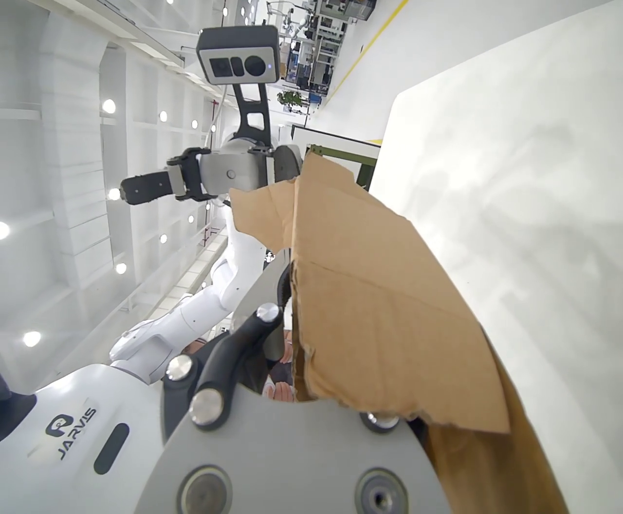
**Distance of the point at 147,212 relative to the point at 198,362? In m, please. Number only.**
6.07

**Depth to the point at 291,117, please. In m, please. Number only.**
5.46

**So how far away from us is the point at 207,422 in this picture? In m, please. Number only.**
0.05

**What's the z-distance of the point at 198,362 from the camera? In m, please. Number only.**
0.07

